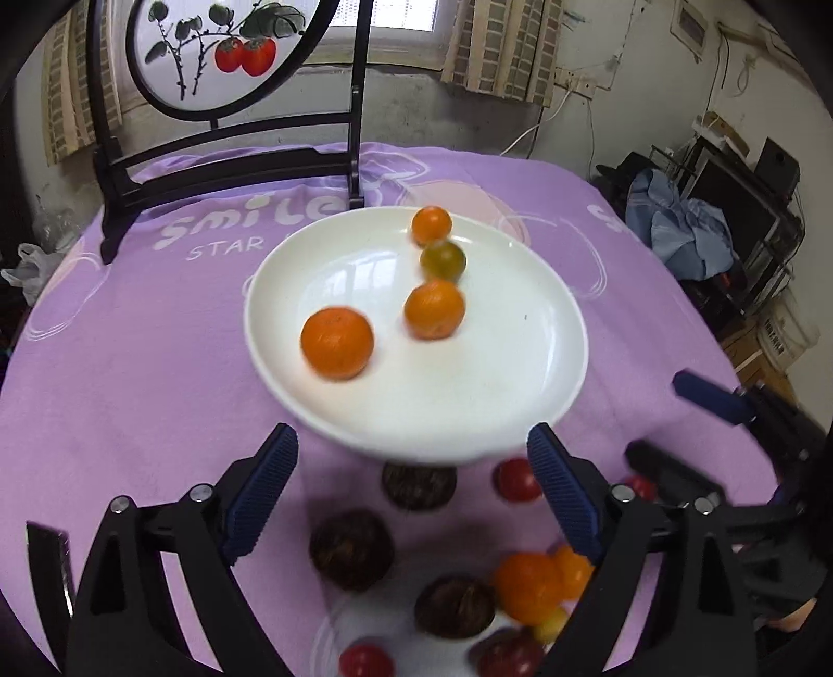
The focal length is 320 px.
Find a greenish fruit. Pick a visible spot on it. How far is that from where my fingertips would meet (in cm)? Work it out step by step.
Where the fingertips would meet: at (411, 426), depth ≈ 13.1 cm
Greenish fruit: at (442, 261), depth ≈ 25.1 cm
Forward = object depth - fingertip depth = 25.1 - 13.1 = 12.0 cm
Right of the fingertips ≈ 2.5 cm
Down from the fingertips ≈ -10.1 cm
Straight-line distance = √(forward² + right² + down²) = √(12.0² + 2.5² + (-10.1)²) = 15.9 cm
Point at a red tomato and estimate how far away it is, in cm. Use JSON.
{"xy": [516, 479], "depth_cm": 16.6}
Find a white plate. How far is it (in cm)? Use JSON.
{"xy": [520, 375], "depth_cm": 22.6}
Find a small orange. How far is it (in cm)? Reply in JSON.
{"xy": [431, 225], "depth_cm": 28.1}
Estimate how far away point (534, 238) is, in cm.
34.3
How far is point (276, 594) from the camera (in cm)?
12.5
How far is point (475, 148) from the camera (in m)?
0.94
